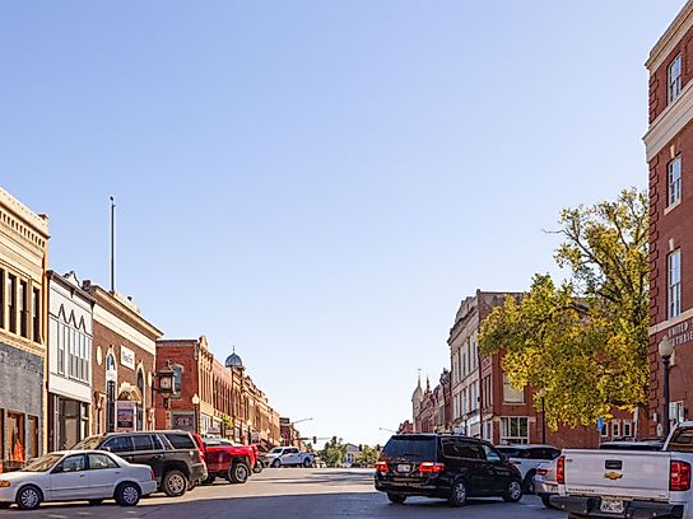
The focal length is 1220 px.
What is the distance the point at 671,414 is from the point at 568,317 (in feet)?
43.7

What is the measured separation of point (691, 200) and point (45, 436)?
25.7 metres

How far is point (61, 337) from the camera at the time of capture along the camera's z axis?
50110 mm

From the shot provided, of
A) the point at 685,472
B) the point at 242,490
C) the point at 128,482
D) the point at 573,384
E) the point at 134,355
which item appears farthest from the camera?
the point at 134,355

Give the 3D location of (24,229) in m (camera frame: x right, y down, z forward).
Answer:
(-11.86, -1.10, 44.87)

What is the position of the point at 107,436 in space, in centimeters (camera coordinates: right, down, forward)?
(-646, 480, 3291)

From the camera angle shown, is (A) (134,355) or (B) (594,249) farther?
(A) (134,355)

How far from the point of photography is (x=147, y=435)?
107 ft

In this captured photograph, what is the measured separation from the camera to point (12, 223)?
43367 mm

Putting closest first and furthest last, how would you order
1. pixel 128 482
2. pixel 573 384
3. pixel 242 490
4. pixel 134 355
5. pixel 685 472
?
pixel 685 472
pixel 128 482
pixel 242 490
pixel 573 384
pixel 134 355

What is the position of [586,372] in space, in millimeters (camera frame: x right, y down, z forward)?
(9510, 4467, 48566)

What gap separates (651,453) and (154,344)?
195ft

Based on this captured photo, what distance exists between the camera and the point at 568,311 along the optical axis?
50629mm

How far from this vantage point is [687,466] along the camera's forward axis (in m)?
15.0

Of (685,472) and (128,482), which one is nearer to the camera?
(685,472)

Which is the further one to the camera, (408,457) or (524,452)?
(524,452)

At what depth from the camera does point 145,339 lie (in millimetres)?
69302

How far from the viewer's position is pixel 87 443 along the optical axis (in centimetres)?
3412

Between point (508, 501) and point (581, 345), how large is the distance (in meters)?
19.1

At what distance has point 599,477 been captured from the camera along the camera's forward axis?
15754 mm

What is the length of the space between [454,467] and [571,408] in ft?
72.9

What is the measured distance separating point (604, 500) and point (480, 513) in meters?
9.96

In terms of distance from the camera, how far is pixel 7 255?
42677 mm
